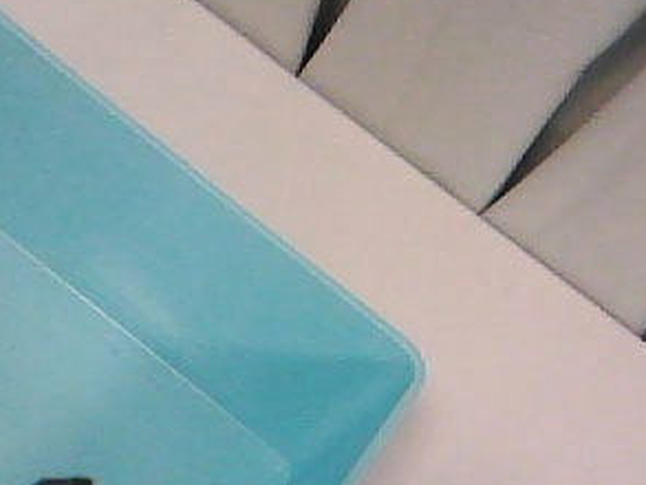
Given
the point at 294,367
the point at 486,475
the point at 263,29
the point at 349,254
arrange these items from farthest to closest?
1. the point at 263,29
2. the point at 349,254
3. the point at 486,475
4. the point at 294,367

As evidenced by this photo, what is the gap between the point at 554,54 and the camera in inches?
19.24

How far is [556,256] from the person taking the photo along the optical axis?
0.58m

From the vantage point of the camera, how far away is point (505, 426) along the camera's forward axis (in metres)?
0.51

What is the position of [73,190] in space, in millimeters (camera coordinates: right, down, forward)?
(-95, -20, 423)

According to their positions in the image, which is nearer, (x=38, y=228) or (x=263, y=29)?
(x=38, y=228)

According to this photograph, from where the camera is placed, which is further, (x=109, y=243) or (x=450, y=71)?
(x=450, y=71)

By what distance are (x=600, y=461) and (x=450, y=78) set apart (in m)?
0.20

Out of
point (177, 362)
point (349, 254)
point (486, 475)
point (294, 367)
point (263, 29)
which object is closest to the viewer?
point (294, 367)

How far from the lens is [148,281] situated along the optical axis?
0.43 m

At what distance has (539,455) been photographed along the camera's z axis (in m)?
0.51

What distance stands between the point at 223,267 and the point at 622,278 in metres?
0.25

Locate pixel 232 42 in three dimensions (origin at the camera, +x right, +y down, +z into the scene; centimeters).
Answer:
(-4.8, -10.5, 58.5)

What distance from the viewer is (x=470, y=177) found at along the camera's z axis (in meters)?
0.57

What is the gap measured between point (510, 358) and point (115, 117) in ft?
0.81

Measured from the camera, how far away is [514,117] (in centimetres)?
52.8

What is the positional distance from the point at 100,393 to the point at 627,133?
0.857ft

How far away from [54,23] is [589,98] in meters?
0.26

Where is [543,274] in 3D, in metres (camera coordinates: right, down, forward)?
(0.119, 0.017, 0.579)

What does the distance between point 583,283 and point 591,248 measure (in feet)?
0.10

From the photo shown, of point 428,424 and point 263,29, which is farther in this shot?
point 263,29

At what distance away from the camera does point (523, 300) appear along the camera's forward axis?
1.849 feet

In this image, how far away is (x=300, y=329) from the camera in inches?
15.88
